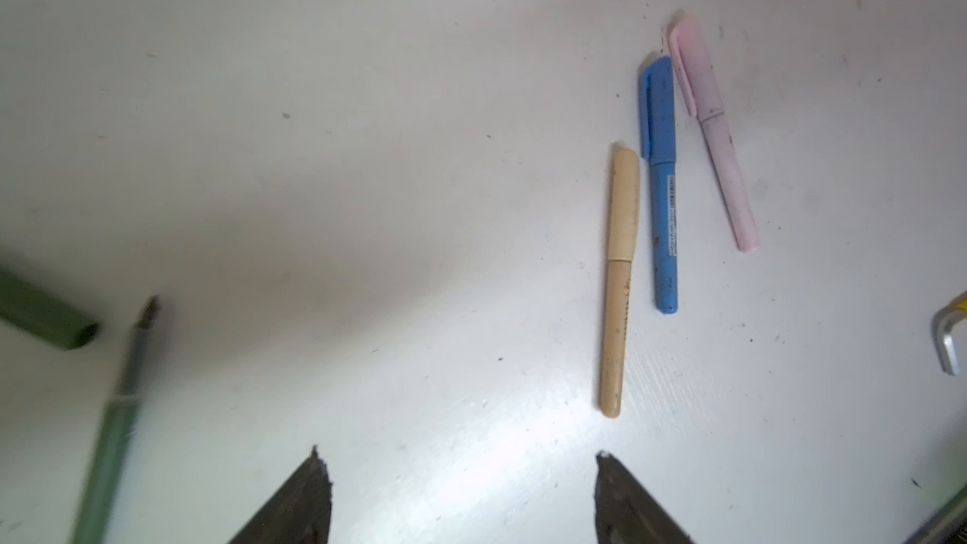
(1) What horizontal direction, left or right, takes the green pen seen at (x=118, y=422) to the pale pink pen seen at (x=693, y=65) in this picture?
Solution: Right
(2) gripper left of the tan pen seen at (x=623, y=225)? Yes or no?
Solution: Yes
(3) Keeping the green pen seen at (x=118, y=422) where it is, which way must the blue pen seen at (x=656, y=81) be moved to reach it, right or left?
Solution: Left
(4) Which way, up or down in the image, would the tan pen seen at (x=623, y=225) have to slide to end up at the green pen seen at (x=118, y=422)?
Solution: Down
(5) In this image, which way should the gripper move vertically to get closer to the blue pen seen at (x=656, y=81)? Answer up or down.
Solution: Up
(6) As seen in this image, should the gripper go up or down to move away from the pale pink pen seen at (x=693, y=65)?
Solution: Down
